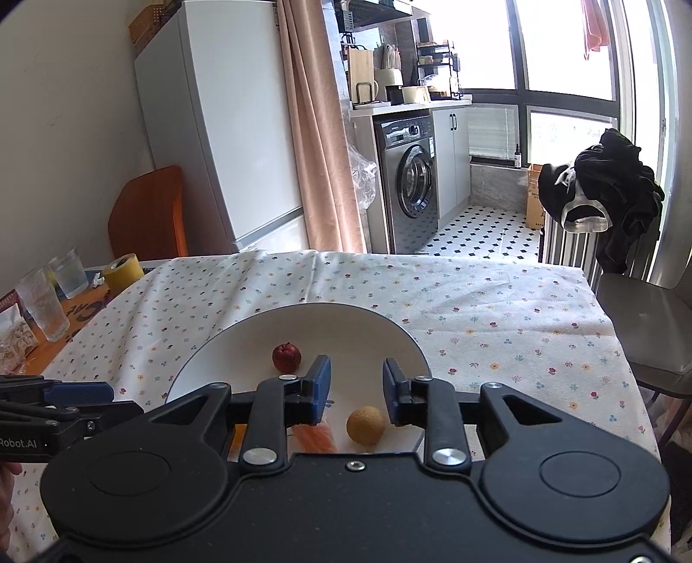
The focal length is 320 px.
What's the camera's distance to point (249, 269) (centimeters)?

Point (249, 269) sits 45.7cm from the camera.

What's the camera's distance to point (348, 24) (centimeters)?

Point (348, 24) sits 124.2cm from the camera.

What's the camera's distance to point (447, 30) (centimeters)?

Point (447, 30) sits 204.4cm from the camera.

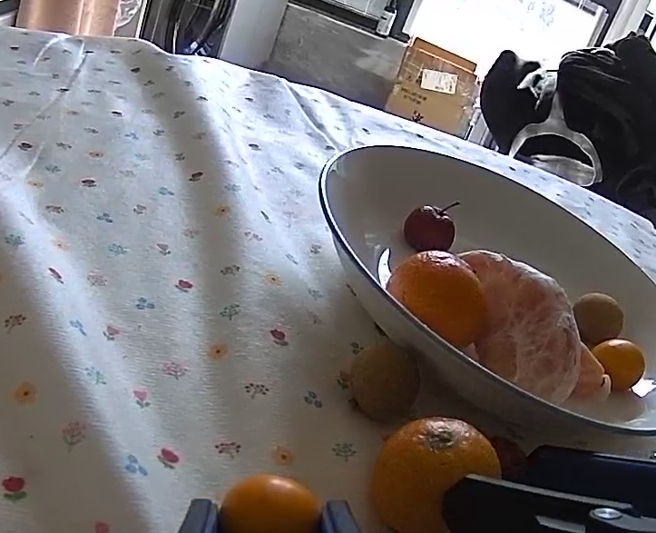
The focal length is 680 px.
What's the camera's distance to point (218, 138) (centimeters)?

Point (218, 138) sits 36.9cm from the camera.

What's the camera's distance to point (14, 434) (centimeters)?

Point (14, 434) sits 17.7cm from the camera.

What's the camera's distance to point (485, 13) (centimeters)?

Point (485, 13) sits 276.2cm from the camera.

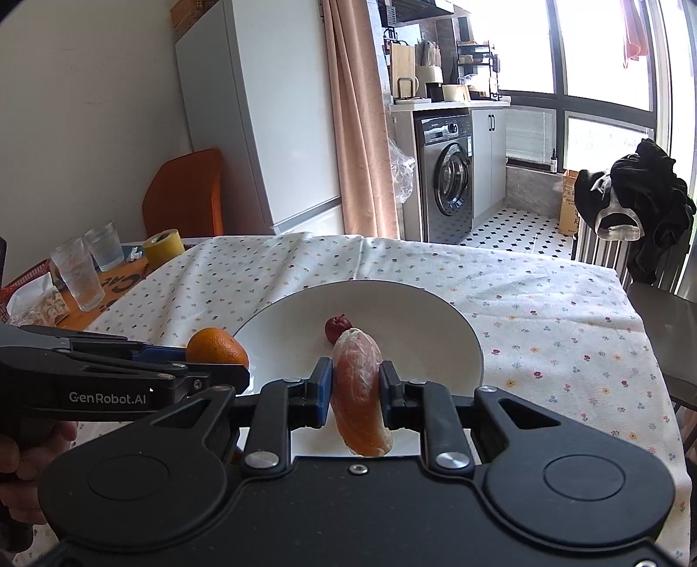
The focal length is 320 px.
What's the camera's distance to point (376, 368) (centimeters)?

Point (376, 368) sits 13.3cm from the camera.

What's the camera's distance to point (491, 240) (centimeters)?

Point (491, 240) sits 207.7cm from the camera.

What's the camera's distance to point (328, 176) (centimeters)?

Point (328, 176) sits 119.2cm from the camera.

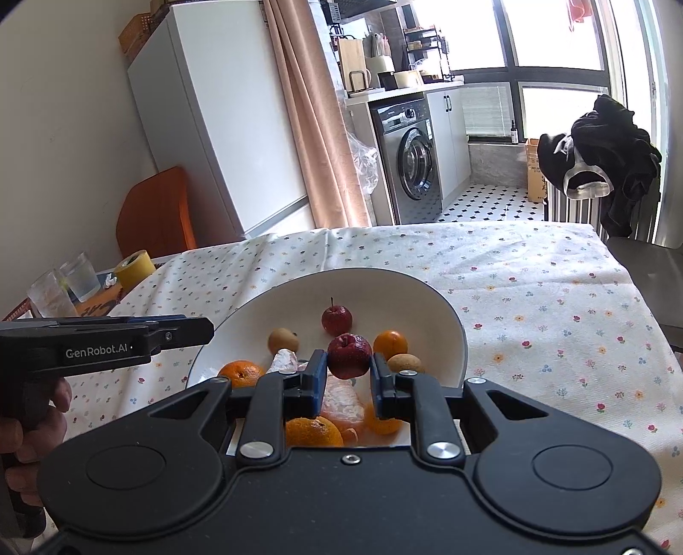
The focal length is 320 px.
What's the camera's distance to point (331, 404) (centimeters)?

Point (331, 404) sits 19.4cm from the camera.

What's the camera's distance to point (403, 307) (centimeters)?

Point (403, 307) sits 26.1cm from the camera.

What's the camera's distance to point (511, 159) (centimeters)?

Point (511, 159) sits 227.4cm from the camera.

